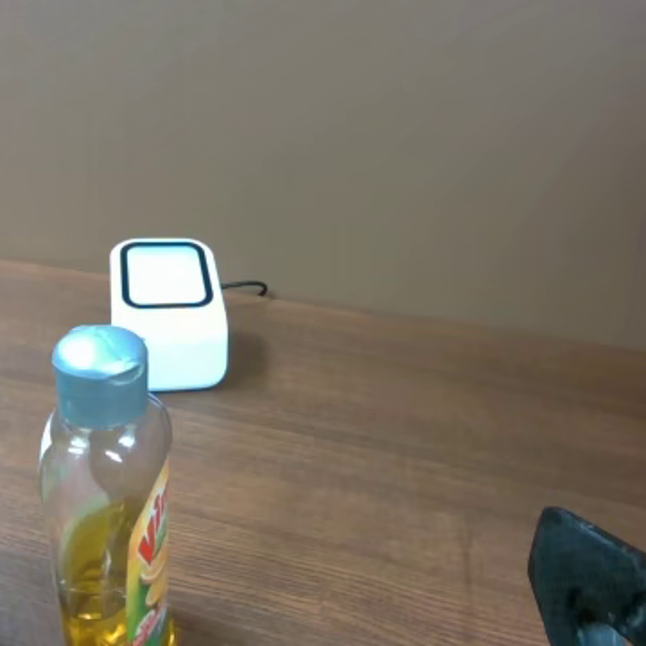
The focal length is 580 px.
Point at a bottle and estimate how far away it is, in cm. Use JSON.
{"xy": [110, 433], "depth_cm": 19.6}
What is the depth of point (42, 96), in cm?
60.8
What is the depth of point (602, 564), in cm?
7.6
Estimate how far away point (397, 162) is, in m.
0.56
